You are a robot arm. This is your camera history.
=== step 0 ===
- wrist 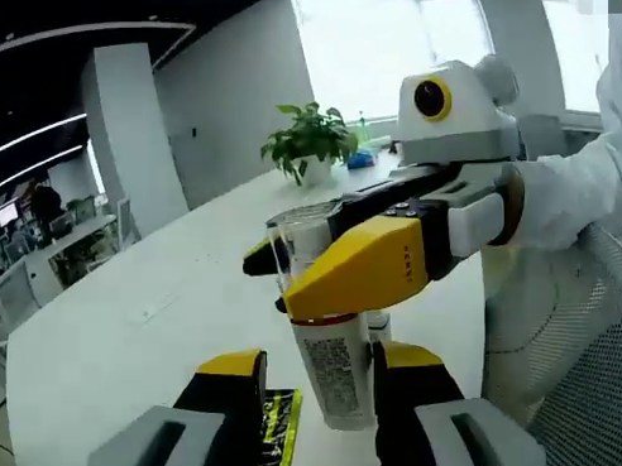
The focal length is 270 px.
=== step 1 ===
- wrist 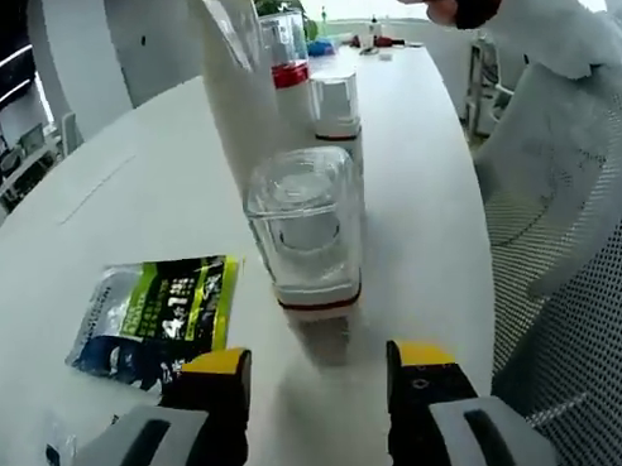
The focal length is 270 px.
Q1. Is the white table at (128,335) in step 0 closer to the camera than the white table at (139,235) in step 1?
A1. No.

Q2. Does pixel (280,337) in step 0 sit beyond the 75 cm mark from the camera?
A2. No.

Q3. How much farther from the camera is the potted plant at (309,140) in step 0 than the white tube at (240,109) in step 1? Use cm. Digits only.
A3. 86

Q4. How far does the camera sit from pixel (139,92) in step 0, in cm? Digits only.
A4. 221

